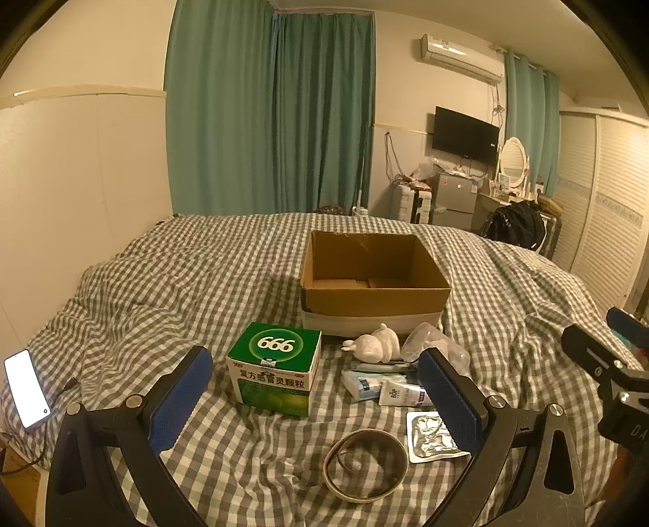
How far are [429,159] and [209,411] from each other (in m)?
2.462

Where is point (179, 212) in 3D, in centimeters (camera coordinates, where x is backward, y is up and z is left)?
(-92.5, 27.6, 57.7)

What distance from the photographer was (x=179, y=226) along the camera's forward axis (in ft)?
2.359

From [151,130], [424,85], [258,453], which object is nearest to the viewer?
[258,453]

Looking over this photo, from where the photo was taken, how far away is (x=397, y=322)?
1.157 feet

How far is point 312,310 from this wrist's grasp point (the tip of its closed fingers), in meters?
0.213

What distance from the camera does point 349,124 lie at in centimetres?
204.8

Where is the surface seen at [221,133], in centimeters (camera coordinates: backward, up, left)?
(-115.4, 79.6, 52.2)

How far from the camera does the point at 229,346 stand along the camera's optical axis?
14.29 inches

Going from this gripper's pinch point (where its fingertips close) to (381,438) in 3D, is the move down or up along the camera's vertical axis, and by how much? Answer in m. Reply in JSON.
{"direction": "down", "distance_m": 0.137}

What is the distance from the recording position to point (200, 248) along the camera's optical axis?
0.607 m

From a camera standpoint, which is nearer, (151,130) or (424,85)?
(151,130)

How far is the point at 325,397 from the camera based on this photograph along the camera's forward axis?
284mm

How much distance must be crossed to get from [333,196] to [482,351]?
7.666ft

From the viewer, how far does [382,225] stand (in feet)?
2.405

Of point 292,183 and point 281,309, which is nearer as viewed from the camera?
point 281,309

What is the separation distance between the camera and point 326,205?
2499mm

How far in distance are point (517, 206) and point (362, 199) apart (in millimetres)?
1494

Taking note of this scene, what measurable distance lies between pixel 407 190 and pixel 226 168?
1.348 meters

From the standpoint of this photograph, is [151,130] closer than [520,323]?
No

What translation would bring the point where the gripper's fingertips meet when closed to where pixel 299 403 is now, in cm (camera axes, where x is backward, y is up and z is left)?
(-11.7, -10.3, 1.6)

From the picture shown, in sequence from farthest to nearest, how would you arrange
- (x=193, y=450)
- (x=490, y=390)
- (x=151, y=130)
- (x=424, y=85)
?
(x=424, y=85) → (x=151, y=130) → (x=490, y=390) → (x=193, y=450)

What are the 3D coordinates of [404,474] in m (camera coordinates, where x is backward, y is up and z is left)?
(-0.180, -0.198, -0.090)

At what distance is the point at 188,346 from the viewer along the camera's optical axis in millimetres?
323

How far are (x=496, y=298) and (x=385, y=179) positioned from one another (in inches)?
79.89

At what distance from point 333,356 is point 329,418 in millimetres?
111

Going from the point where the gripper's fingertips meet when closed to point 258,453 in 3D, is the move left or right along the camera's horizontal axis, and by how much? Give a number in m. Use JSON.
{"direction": "left", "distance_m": 0.060}
